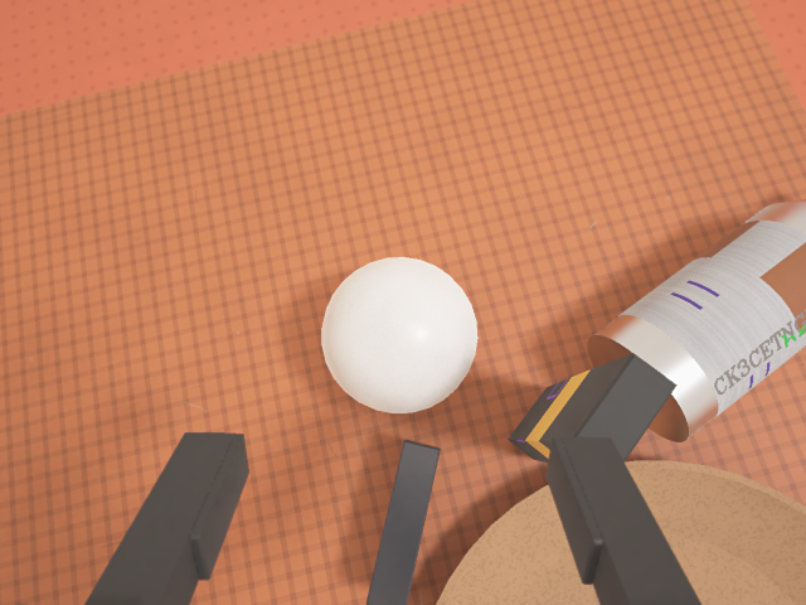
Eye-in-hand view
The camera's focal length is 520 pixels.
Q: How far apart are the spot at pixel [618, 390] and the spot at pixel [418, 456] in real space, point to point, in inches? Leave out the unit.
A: 4.0
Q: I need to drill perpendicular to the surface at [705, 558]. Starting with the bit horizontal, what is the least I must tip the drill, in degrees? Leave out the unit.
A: 90
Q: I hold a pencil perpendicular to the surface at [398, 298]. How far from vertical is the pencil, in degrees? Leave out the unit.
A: 13
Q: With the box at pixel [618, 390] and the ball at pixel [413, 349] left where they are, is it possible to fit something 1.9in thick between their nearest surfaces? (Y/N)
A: N
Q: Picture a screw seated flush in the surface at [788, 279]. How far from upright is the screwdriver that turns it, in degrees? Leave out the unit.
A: 2
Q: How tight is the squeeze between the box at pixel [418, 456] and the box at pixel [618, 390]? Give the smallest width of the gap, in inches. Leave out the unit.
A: 1.3
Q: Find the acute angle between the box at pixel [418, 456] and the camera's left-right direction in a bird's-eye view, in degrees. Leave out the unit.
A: 76
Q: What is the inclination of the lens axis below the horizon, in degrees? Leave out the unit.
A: 75
